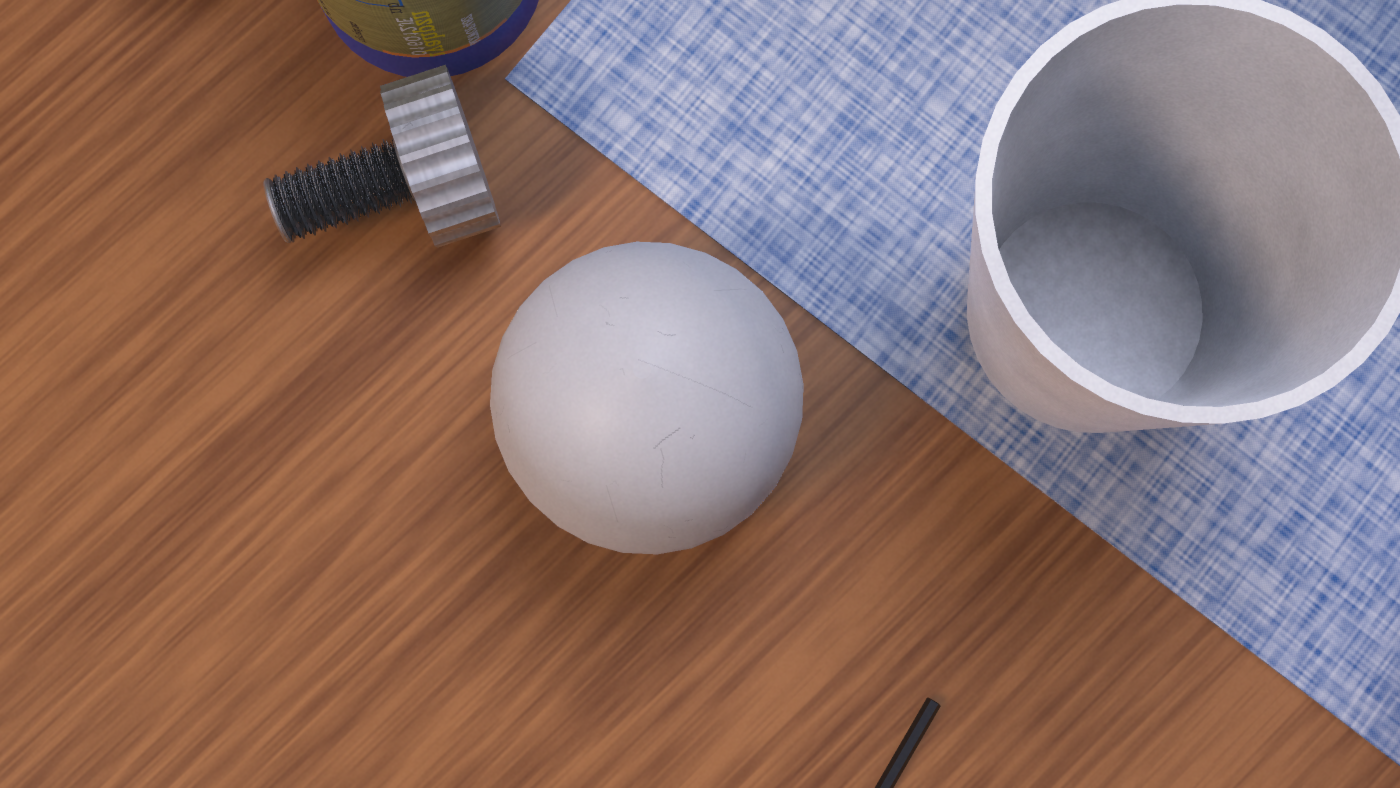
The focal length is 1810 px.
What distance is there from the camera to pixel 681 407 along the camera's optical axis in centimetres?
35.5

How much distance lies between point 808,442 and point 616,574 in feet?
0.176

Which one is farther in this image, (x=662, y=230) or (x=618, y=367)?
(x=662, y=230)

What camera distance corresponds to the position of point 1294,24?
0.334 m

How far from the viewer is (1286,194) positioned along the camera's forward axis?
0.372 m

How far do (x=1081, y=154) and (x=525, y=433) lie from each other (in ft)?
0.447

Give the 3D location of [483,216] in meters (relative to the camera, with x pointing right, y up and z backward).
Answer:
(-0.048, 0.039, -0.403)

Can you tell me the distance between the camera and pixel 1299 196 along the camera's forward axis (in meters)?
0.367

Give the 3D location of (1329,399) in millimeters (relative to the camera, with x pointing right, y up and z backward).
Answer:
(146, -1, -420)

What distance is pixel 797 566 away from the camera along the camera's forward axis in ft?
1.363

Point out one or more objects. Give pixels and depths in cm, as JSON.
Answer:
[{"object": "bolt", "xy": [388, 175], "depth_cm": 40.5}, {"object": "cup", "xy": [1183, 219], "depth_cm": 41.3}]

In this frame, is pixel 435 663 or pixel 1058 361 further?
pixel 435 663

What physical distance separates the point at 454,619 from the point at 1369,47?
256mm

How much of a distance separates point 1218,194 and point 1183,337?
39 mm

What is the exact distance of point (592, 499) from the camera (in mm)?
364

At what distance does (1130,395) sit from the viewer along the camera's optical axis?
0.323 metres

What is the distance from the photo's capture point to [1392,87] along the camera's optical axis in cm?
43.3

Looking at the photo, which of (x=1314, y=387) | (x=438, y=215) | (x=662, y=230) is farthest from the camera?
(x=662, y=230)
